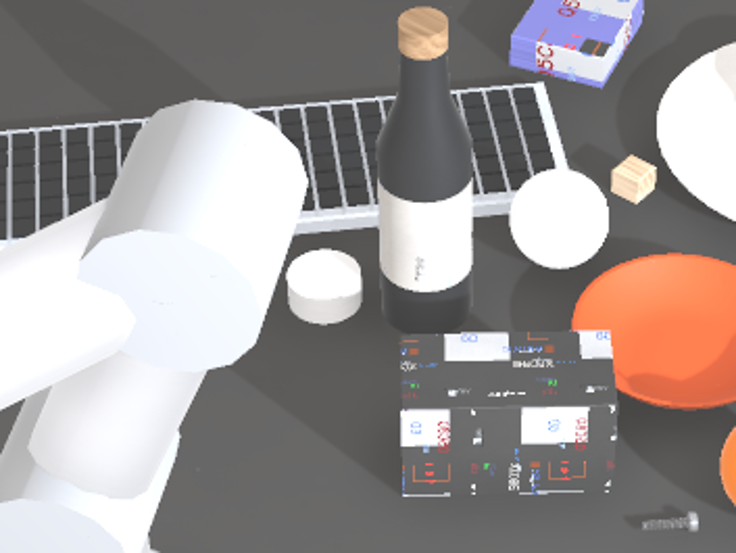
So how far away from us is the spot at (111,151) in this picture? Answer: 1.57 m.
Let me know the depth of the spot at (630,481). Answer: 1.35 m.
What distance separates the ball @ (559,218) from the cylinder @ (324,286)? Answer: 0.16 m.
How far does the camera sit from the spot at (199,445)? Answer: 1.38 m.
How far away does the spot at (730,88) sit from the point where this was shot? Answer: 1.62 m.
What's the z-distance of the ball @ (559,218) from the camera? Answer: 1.45 m.
Quick one: the spot at (388,195) or the spot at (65,255), which is farther out from the camera? Answer: The spot at (388,195).
The cylinder @ (324,286) — depth? Answer: 1.45 m.
